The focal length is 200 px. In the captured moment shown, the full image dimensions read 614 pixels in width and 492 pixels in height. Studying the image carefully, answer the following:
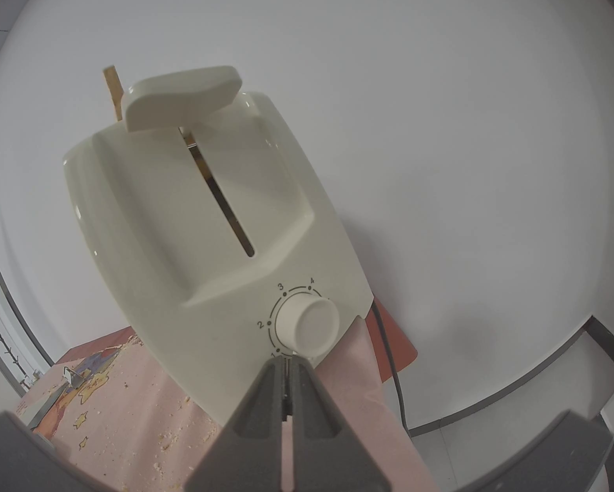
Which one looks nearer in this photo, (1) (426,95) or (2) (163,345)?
(2) (163,345)

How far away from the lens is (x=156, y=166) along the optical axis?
2.57 inches

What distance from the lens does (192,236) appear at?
0.07m

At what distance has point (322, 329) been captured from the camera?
86mm

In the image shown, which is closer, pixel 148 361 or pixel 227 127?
pixel 227 127

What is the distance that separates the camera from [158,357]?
0.191 ft

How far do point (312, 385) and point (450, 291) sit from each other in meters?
0.34

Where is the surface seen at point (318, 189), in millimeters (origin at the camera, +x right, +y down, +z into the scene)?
(7, -32, 116)

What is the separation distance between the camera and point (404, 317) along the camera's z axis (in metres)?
0.32

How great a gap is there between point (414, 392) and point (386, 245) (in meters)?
0.28

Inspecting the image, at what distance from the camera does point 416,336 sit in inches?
12.74

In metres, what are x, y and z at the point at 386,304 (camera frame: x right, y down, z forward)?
(0.129, 0.093, 0.313)

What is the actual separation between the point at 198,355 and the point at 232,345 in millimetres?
14

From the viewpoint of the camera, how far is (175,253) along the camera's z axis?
0.227 ft

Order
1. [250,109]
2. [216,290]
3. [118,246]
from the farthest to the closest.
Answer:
[250,109]
[216,290]
[118,246]

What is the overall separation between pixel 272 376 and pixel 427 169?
295 mm

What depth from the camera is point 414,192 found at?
259mm
